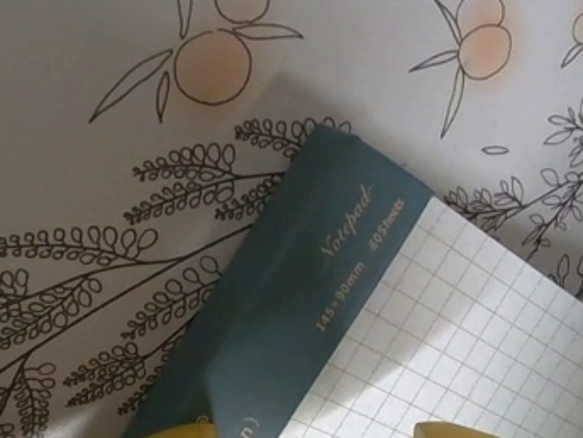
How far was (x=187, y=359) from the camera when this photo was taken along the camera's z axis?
100mm

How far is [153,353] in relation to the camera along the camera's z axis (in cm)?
10.4

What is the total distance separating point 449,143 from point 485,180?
0.011 m

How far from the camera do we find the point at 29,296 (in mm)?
94

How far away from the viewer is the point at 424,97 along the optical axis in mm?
110

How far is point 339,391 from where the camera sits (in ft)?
0.342

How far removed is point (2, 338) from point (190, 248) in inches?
1.16

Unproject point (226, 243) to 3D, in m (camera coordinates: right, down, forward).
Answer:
(-0.010, 0.004, 0.103)

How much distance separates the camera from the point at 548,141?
0.122 meters

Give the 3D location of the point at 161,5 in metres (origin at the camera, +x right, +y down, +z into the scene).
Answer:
(-0.018, -0.029, 0.091)

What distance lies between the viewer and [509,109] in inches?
4.61

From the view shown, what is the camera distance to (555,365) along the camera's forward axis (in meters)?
0.122

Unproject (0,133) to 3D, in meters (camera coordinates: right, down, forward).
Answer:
(-0.038, -0.011, 0.087)

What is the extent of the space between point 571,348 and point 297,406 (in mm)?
56

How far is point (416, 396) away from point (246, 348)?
1.33 inches

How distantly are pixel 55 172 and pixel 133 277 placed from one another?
19 millimetres

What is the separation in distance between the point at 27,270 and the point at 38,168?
0.57 inches

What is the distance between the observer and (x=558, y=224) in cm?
12.9

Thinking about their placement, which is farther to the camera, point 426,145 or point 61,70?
point 426,145
